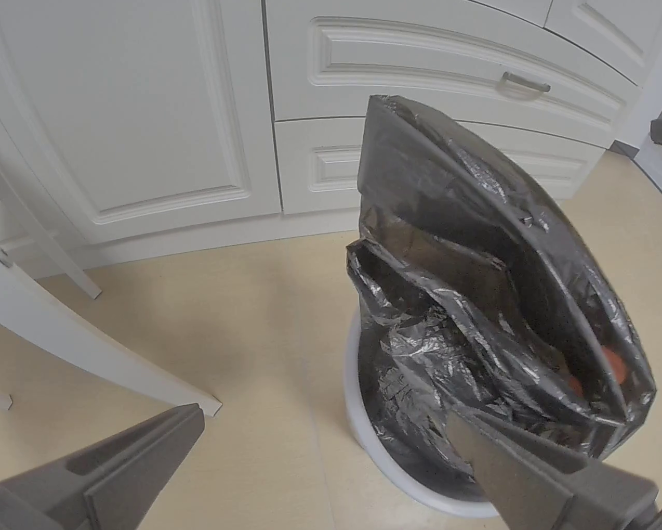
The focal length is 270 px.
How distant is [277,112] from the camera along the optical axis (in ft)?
1.093

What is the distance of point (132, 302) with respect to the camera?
0.455 metres

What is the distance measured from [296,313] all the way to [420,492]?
36.1cm

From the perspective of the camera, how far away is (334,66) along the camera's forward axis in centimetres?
29.7

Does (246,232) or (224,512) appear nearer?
(224,512)

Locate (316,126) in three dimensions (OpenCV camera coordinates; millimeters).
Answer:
(-20, -200, 364)

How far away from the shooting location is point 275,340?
435 mm

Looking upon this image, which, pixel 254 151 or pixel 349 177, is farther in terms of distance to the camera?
pixel 349 177

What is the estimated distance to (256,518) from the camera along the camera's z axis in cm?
27.0

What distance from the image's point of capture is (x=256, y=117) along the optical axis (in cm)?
33.3

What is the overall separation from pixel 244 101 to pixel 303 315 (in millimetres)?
345

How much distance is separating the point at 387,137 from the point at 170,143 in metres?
0.346

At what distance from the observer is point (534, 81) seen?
330mm

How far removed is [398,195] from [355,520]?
412mm

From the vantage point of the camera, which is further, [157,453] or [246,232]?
[246,232]

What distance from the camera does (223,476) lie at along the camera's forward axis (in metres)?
0.305

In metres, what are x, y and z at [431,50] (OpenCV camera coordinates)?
(0.134, -0.285, 0.291)

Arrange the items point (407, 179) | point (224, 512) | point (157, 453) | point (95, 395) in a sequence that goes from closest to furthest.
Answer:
1. point (157, 453)
2. point (407, 179)
3. point (224, 512)
4. point (95, 395)

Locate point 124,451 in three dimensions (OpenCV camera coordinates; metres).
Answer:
(-0.054, 0.048, 0.049)

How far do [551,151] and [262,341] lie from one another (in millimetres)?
707

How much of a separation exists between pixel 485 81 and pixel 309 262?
0.440m

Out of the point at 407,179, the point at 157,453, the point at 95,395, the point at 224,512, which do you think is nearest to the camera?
the point at 157,453

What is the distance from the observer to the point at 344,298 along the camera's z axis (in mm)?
490
